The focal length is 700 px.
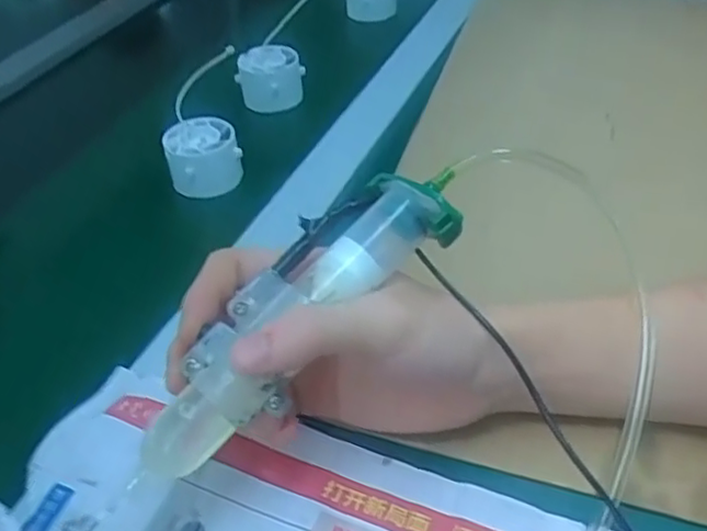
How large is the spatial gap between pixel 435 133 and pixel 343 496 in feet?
1.93

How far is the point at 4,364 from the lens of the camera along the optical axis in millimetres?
1476

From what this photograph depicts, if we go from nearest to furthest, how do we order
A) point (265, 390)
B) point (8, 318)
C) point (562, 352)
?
point (265, 390)
point (562, 352)
point (8, 318)

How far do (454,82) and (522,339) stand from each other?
54.6 centimetres

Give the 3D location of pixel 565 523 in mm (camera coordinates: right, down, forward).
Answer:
(91, 111, 301)

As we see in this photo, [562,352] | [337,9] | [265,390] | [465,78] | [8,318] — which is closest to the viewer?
[265,390]

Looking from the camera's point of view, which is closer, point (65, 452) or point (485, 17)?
point (65, 452)

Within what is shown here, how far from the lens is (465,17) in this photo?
726 millimetres

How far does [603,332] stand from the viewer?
313mm

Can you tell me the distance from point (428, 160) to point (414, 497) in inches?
23.10

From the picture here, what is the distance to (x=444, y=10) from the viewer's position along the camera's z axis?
733 millimetres

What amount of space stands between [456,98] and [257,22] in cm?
86.4

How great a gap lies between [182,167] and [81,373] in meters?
1.18

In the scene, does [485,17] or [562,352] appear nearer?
[562,352]

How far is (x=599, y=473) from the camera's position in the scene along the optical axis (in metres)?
0.32

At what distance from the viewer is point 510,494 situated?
31.2 centimetres

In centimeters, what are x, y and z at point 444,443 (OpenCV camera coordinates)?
(4.3, 8.4, 33.0)

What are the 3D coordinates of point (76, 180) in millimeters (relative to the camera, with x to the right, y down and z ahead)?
(-605, -185, 1522)

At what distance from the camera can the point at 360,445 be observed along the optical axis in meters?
0.33

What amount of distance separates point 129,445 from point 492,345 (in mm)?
174

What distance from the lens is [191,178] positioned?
0.48 metres

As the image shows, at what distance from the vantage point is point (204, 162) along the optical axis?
1.578 feet

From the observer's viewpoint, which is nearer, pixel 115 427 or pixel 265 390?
pixel 265 390
